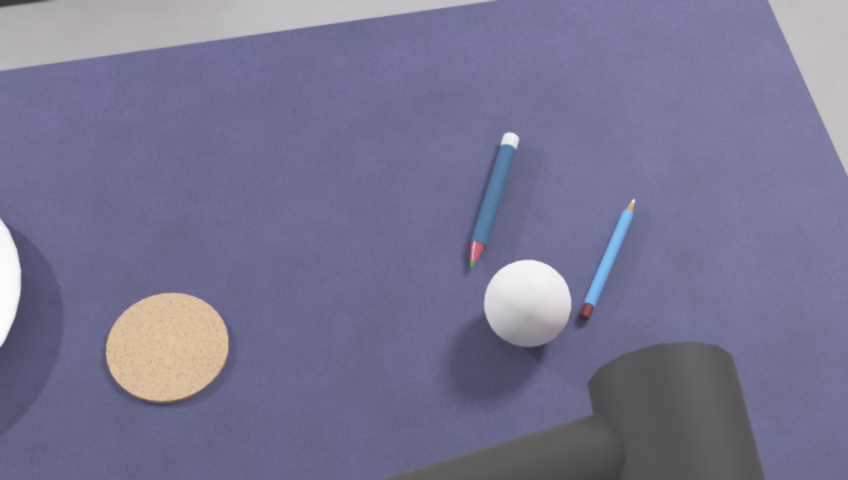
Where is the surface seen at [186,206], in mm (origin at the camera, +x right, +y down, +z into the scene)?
(-197, -28, 1126)

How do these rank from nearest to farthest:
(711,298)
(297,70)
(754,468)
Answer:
(754,468) → (711,298) → (297,70)

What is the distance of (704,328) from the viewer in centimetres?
107.9

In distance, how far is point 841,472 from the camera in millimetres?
1017

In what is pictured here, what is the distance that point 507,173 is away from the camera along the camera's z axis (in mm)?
1140

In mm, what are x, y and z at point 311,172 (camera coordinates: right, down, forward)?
(-95, -57, 1147)

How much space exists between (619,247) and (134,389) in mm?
403

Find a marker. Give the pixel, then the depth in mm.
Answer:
(493, 196), 1123 mm

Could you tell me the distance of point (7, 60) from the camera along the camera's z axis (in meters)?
2.39

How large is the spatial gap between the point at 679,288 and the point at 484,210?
0.17 metres

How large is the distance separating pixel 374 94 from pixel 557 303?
28.5 centimetres

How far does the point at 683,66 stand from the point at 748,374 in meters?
0.31

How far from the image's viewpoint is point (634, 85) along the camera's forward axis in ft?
3.96

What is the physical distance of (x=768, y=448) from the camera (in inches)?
40.37

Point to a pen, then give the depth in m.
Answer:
[606,263], 1.097 m

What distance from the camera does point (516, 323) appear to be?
1.02 metres

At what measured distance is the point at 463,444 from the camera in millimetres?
1020

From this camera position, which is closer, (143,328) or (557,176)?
(143,328)

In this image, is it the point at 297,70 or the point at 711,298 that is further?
the point at 297,70
